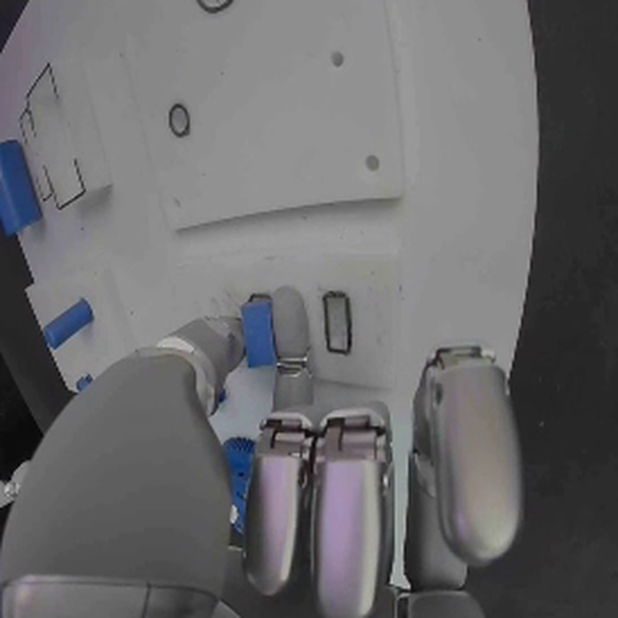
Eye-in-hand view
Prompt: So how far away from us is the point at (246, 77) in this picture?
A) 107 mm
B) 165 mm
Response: A) 107 mm

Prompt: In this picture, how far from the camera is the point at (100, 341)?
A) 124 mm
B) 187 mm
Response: B) 187 mm

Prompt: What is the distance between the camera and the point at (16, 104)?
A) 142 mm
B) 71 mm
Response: A) 142 mm

